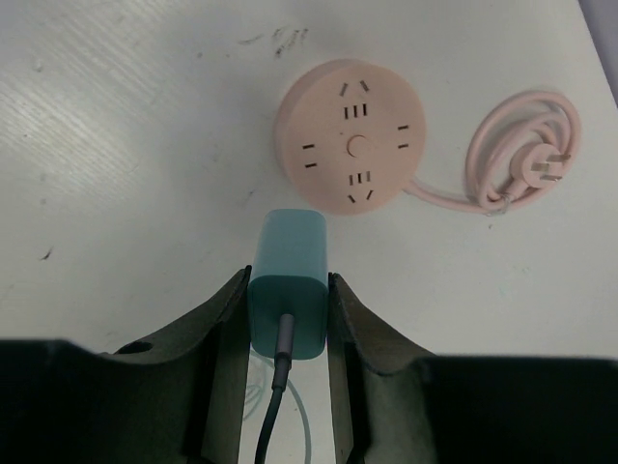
1. Looking at this photo, what's the depth of the spot at pixel (234,116)?
A: 38.4 centimeters
B: 16.0 centimeters
C: 24.8 centimeters
D: 59.6 centimeters
C
2. The spot at pixel (20,73) from the spot at pixel (459,133), distance?
A: 29.3 centimeters
B: 61.2 centimeters
A
3. Could you work out the distance between the spot at pixel (450,55) and the spot at pixel (234,116)?
A: 15.9 centimeters
B: 28.1 centimeters
A
4. Camera-to-spot at pixel (20,73) range?
A: 35.4 centimeters
B: 20.8 centimeters
B
5. What's the depth to the spot at pixel (437,304)?
A: 17.4 centimeters
B: 7.9 centimeters
C: 3.6 centimeters
D: 38.2 centimeters
D
6. Guess how far the spot at pixel (23,300) is from the lens.
A: 6.8 centimeters
B: 3.4 centimeters
C: 13.5 centimeters
D: 26.7 centimeters
D
